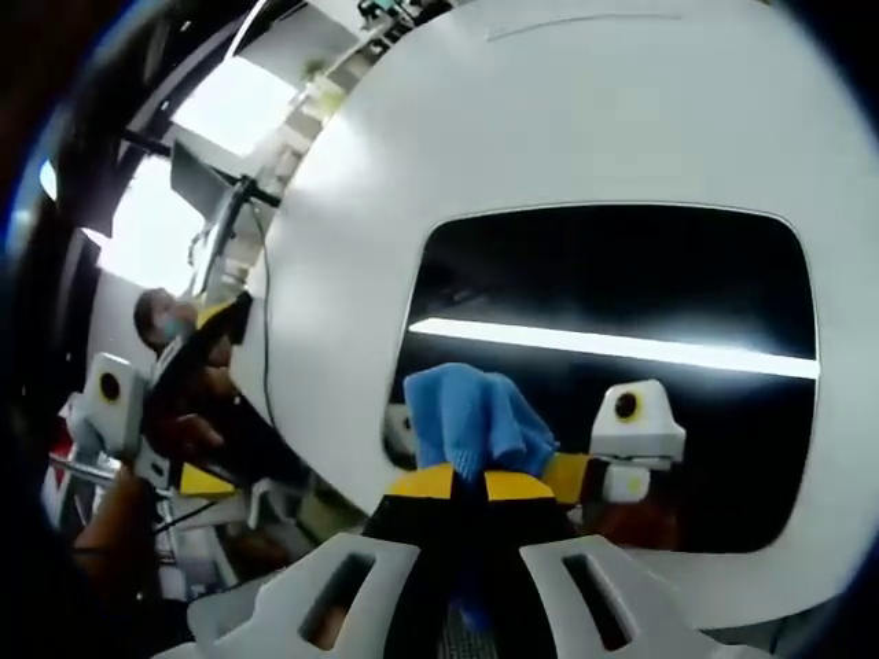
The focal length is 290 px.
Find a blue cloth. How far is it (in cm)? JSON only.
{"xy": [474, 422], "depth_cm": 10.8}
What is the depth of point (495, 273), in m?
0.15
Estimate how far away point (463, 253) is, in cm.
16.7
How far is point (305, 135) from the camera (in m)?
3.19
